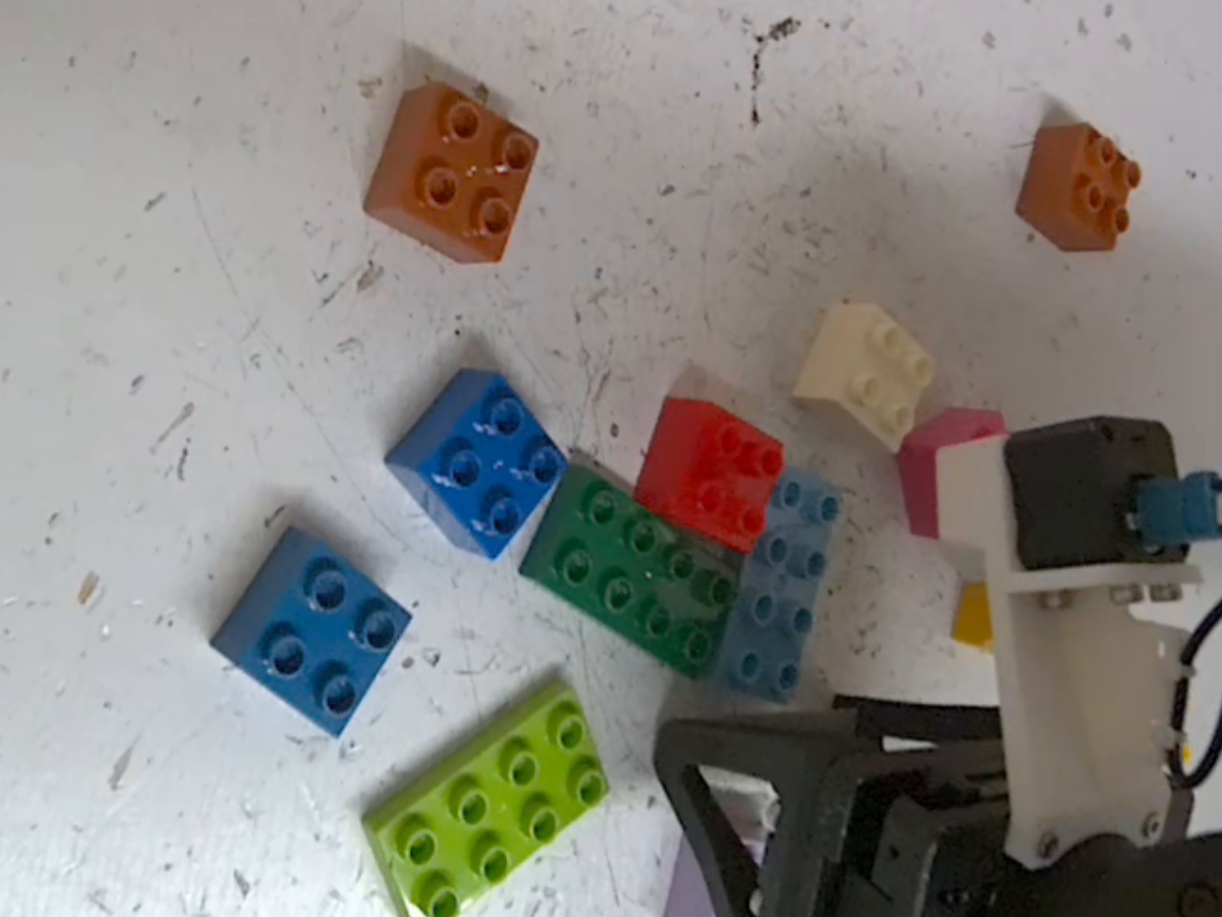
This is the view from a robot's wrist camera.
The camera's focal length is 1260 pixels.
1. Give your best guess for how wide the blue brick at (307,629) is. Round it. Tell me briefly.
The real width of the blue brick at (307,629) is roughly 4 cm.
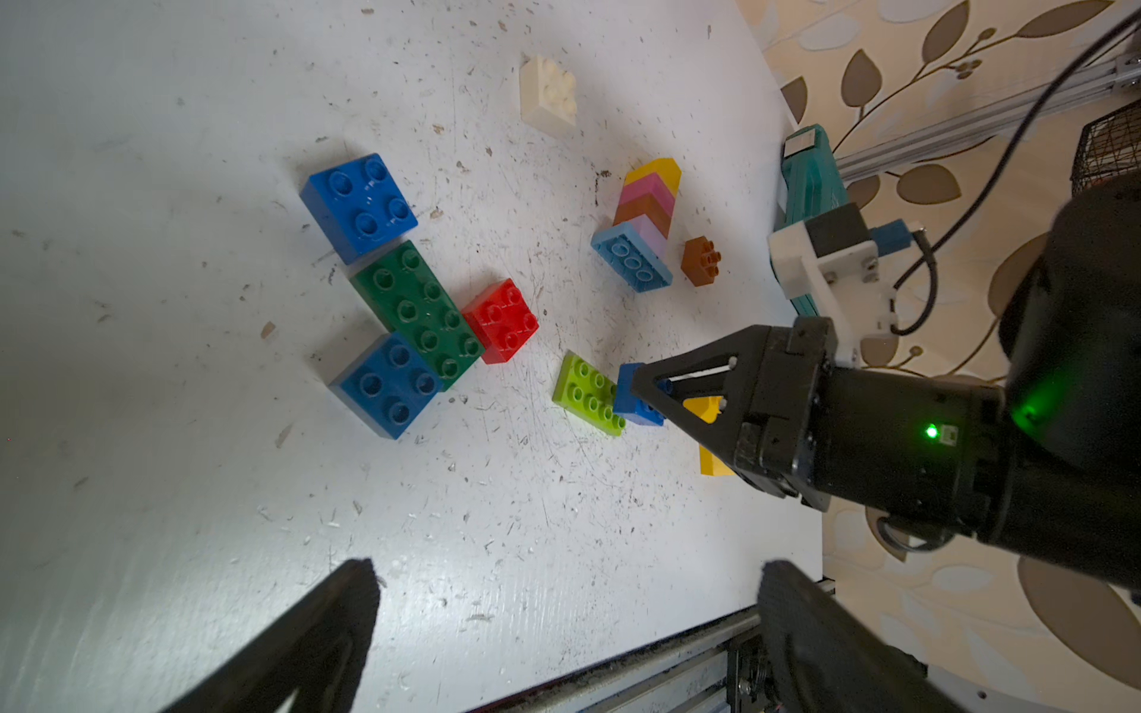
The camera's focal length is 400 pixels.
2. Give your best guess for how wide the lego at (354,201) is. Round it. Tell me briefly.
The real width of the lego at (354,201) is roughly 3 cm.
